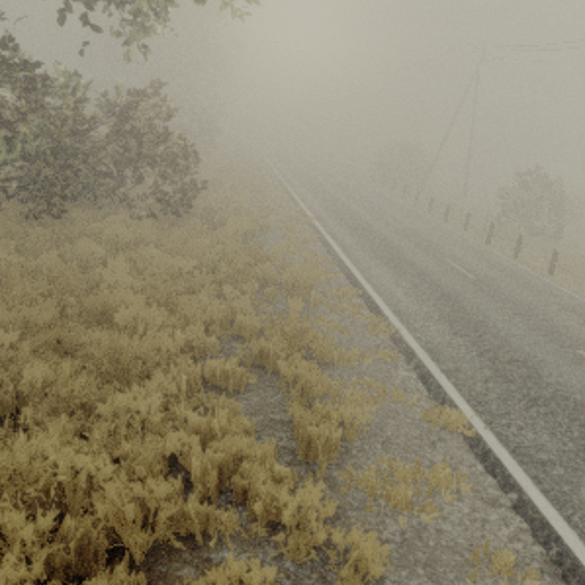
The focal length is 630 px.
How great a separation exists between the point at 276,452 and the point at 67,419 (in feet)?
7.26

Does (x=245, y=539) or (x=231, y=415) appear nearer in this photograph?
(x=245, y=539)

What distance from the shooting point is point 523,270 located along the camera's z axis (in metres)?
20.7

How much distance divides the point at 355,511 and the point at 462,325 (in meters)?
6.87

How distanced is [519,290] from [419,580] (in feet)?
41.3

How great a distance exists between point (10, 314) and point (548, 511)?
653 cm

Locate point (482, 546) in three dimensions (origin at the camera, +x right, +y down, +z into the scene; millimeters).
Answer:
(1792, 2294, 6319)

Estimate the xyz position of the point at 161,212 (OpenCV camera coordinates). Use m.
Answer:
(-3.65, -2.36, 17.66)

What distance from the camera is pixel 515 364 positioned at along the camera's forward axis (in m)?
10.9

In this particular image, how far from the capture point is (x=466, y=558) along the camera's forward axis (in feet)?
20.0

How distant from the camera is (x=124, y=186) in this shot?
1820 cm

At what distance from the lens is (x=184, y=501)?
6.22 meters

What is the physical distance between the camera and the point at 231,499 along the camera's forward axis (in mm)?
6283

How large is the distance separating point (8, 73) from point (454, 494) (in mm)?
9629

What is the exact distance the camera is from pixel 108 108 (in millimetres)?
17308

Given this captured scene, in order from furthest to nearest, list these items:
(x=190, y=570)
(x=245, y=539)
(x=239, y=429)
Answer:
(x=239, y=429) → (x=245, y=539) → (x=190, y=570)

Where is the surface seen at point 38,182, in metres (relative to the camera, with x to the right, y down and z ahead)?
(-5.79, -2.59, 14.40)

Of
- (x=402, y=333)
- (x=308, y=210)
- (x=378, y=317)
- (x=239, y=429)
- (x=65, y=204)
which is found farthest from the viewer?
(x=308, y=210)

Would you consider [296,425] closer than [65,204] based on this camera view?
Yes

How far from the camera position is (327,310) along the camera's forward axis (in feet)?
41.3

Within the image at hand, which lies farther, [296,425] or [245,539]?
[296,425]

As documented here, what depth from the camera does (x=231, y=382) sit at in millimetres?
8275

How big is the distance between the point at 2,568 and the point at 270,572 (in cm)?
184
